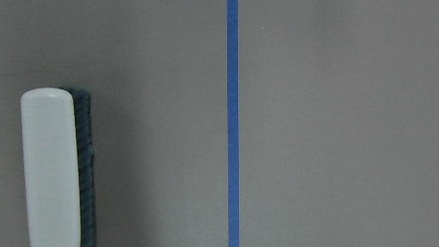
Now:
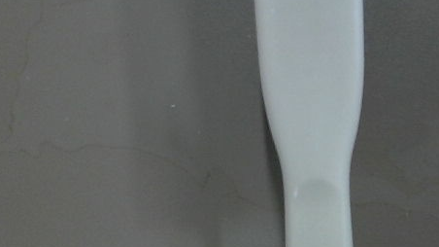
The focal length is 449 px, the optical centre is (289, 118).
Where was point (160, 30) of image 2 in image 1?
out of view
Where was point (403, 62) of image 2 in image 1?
[125, 211]
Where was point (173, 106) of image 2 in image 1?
out of view
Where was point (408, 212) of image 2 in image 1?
out of view
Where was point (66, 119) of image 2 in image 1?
out of view
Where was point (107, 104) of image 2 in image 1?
out of view
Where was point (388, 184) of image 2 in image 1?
out of view
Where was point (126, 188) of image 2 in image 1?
out of view
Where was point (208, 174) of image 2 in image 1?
out of view
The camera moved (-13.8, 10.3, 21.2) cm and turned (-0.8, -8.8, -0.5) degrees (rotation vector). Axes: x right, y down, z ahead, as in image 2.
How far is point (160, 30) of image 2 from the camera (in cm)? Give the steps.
In image 1: out of view, so can't triangulate
Depth ~ 21.3 cm
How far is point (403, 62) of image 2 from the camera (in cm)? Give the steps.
In image 1: (125, 211)
Lens distortion: small
With the camera's turn undone = (125, 211) rotated by (0.8, 8.8, 0.5) degrees = (199, 200)
Parallax in x = 199 - 403 = -204 px
Pixels from centre = 199 - 289 = -90 px
Depth = (focal length * move right - pixels from centre * move ahead) / parallax = (449 * (-13.8) - (-90) * 21.2) / (-204) = (-6196.2 - (-1908)) / (-204) = -4288.2 / (-204) = 21.0 cm
